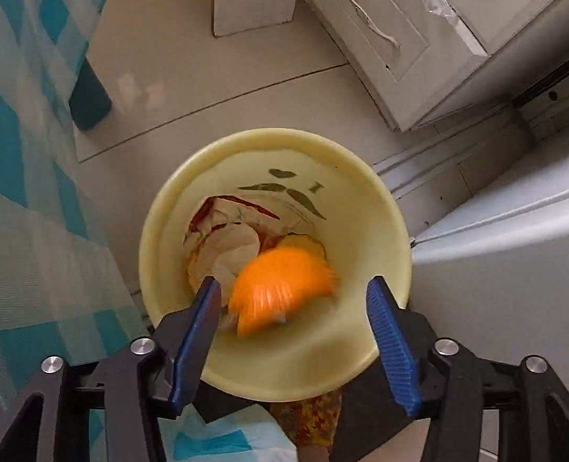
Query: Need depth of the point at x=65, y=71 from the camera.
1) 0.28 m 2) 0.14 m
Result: 1
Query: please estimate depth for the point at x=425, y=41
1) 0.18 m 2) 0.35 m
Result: 2
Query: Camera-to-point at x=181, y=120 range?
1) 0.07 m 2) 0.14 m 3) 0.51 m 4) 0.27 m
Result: 3
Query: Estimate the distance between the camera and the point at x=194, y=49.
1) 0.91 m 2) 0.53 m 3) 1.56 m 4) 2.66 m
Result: 2
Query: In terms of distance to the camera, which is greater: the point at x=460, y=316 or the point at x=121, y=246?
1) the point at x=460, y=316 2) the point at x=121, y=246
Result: 2
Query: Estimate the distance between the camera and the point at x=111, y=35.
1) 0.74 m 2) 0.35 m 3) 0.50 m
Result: 3
